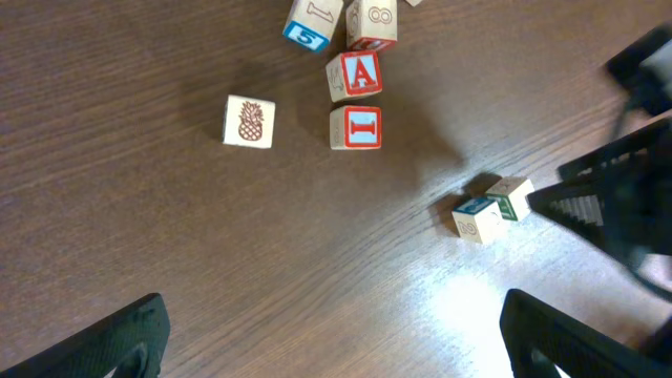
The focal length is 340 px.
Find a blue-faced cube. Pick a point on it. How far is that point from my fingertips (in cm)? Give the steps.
Where the fingertips would meet: at (333, 310), depth ≈ 9.5 cm
Blue-faced cube: at (477, 215), depth ≈ 29.4 cm
Forward = object depth − fingertip depth = 29.4 − 9.5 = 19.9 cm
Right of the fingertips ≈ 12.2 cm
Down from the fingertips ≈ -1.1 cm
Distance = √(forward² + right² + down²) = √(19.9² + 12.2² + (-1.1)²) = 23.4 cm
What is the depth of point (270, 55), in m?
0.25
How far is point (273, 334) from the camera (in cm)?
26.8
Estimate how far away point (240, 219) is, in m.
0.25
